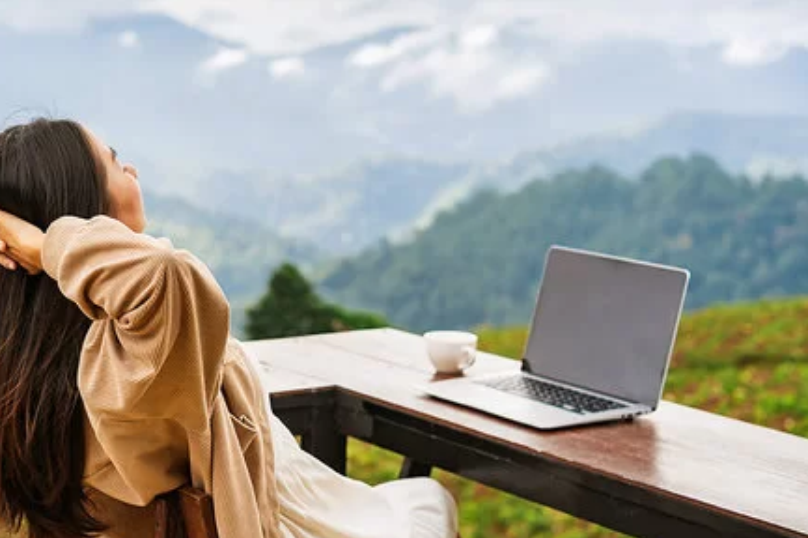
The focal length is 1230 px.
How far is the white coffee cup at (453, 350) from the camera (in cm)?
234.0
